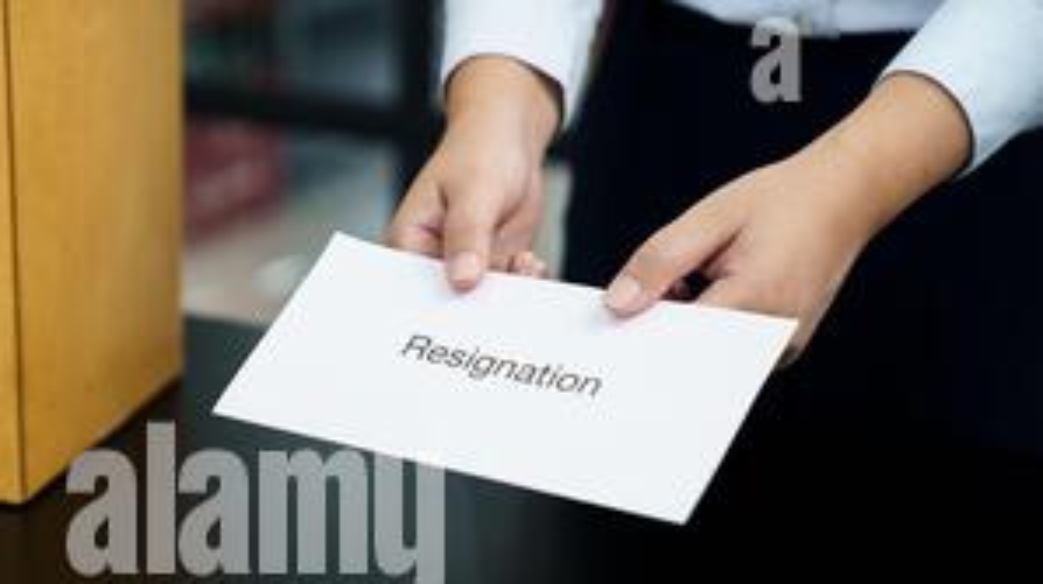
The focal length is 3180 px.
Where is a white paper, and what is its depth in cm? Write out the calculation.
Pixel: (519, 382)
Endpoints: (260, 347), (750, 403)
Size in the image = √((750 - 260)² + (403 - 347)²) = 493 px
Physical size ≈ 21.5 cm
Distance from the camera = focal length × physical size / size in the image = 3180 × 21.5 / 493 = 138.7 cm
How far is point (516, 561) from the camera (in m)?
1.568
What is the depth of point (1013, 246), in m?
1.694
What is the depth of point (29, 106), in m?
1.562
